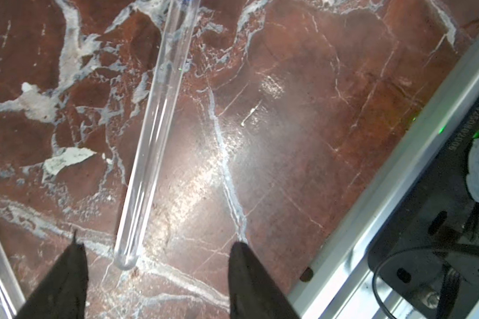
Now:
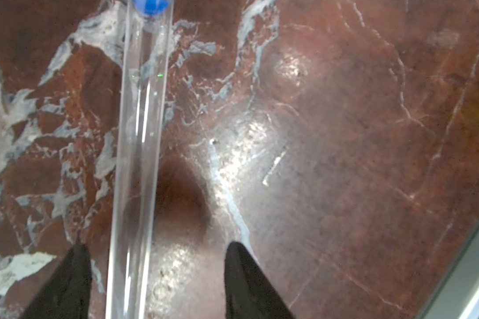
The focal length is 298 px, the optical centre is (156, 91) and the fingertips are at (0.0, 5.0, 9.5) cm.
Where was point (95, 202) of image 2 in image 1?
[128, 119]
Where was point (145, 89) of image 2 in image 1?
[174, 48]
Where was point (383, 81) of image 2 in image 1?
[325, 69]
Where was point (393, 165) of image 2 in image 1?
[326, 126]
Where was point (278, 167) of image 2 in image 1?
[252, 115]
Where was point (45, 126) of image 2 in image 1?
[104, 61]
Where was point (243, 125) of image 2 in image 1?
[233, 83]
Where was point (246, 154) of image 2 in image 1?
[233, 103]
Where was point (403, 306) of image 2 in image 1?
[323, 225]
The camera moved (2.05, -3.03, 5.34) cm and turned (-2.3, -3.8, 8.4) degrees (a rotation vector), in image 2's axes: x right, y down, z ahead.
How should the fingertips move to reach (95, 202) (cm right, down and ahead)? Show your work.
Match in image 1: (128, 119)
Lens distortion: small
Corrected for the turn = (128, 119) rotated by (2.3, 3.8, -8.4) degrees = (151, 109)
Disparity in y = 109 - 202 = -93 px
Pixels from centre = 109 - 91 = 18 px
Depth = (focal length · move down - pixels from centre · move ahead) / disparity = (298 · (-3.03) - 18 · 5.34) / (-93) = (-902.94 - 96.12) / (-93) = -999.06 / (-93) = 10.7 cm
Right of the camera ≈ -2.2 cm
Down from the camera ≈ 3.8 cm
Offset = (right, down, depth) - fingertips = (-2.2, 3.8, 10.7) - (0.0, 5.0, 9.5) = (-2.2, -1.2, 1.2) cm
If I closed now, would that point be between the fingertips? no
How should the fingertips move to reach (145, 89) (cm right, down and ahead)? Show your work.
Match in image 1: (174, 48)
Lens distortion: small
Corrected for the turn = (174, 48) rotated by (2.3, 3.8, -8.4) degrees = (187, 32)
Disparity in y = 32 - 89 = -57 px
Pixels from centre = 32 - 91 = -59 px
Depth = (focal length · move down - pixels from centre · move ahead) / disparity = (298 · (-3.03) - (-59) · 5.34) / (-57) = (-902.94 - (-315.06)) / (-57) = -587.88 / (-57) = 10.3 cm
Right of the camera = (x - centre x) · depth / focal length = (145 - 156) · 10.3 / 298 = -0.4 cm
Down from the camera = (y - centre y) · depth / focal length = (89 - 91) · 10.3 / 298 = -0.1 cm
Offset = (right, down, depth) - fingertips = (-0.4, -0.1, 10.3) - (0.0, 5.0, 9.5) = (-0.4, -5.1, 0.8) cm
If I closed now, would that point be between the fingertips? no
